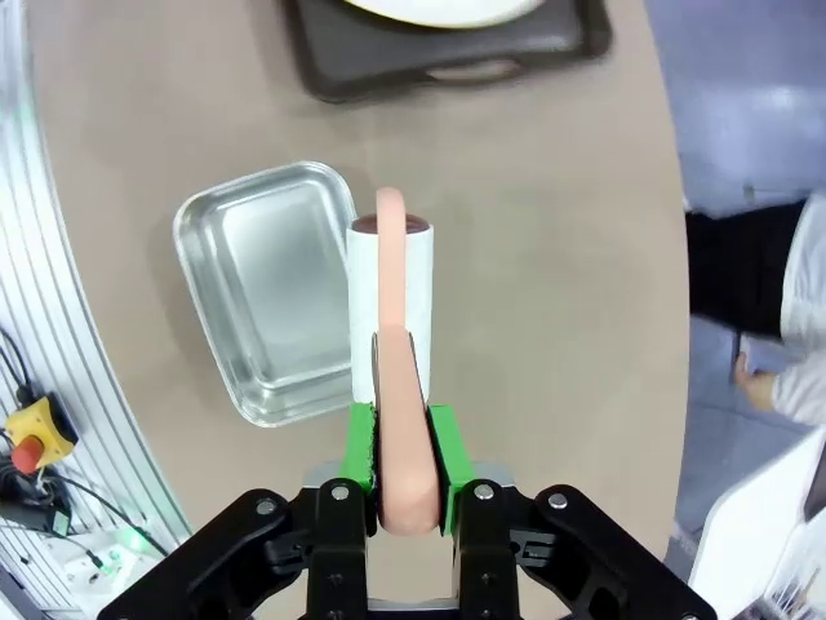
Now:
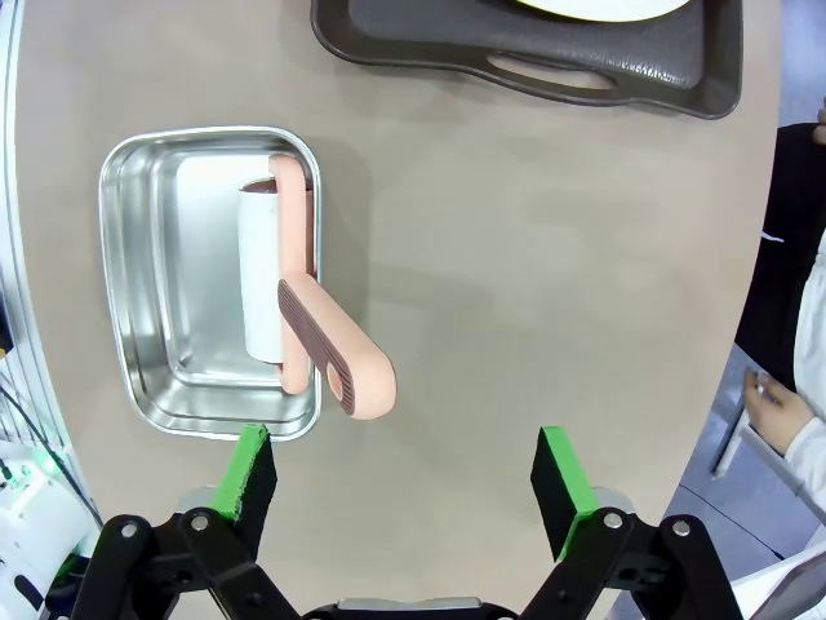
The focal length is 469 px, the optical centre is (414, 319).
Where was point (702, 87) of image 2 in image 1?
[587, 41]
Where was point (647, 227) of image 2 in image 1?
[579, 157]
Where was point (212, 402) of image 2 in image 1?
[296, 395]
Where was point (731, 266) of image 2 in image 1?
[656, 166]
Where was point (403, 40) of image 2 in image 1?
[363, 78]
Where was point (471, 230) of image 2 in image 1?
[454, 199]
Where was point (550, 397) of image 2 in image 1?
[554, 309]
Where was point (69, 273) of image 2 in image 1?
[144, 332]
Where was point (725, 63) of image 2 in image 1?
[596, 17]
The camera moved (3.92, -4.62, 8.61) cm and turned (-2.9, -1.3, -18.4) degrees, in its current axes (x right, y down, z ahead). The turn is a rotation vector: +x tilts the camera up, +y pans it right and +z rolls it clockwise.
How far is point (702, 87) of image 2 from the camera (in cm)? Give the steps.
In image 1: (587, 41)
Lens distortion: too large to triangulate
Estimated depth ~ 25.2 cm
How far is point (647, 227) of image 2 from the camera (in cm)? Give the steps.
In image 1: (579, 157)
Lens distortion: too large to triangulate
Estimated depth ~ 30.2 cm
